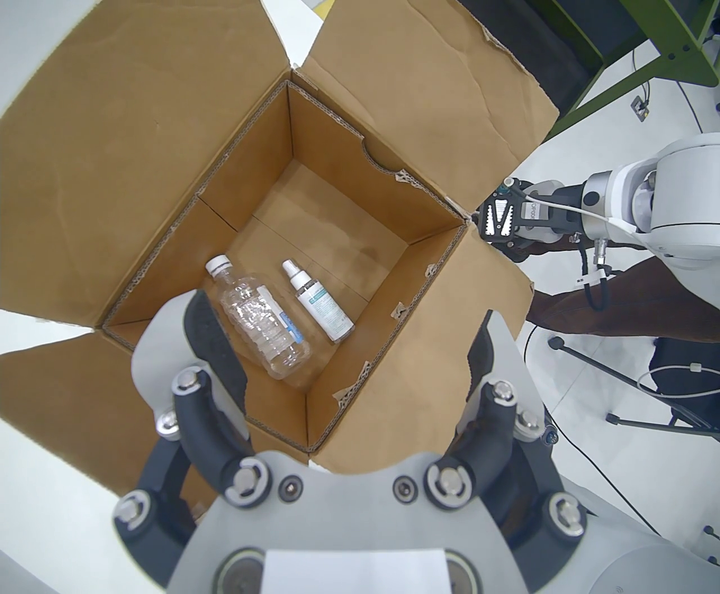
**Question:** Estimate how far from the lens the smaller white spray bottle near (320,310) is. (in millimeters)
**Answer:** 385

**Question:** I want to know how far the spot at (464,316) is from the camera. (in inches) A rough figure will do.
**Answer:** 11

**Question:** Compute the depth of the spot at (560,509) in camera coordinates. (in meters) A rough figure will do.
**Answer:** 0.06

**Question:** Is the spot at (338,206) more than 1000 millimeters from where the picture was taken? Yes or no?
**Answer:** No

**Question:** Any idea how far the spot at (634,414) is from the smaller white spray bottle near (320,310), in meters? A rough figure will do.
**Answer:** 1.97

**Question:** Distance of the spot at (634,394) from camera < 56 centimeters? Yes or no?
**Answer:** No

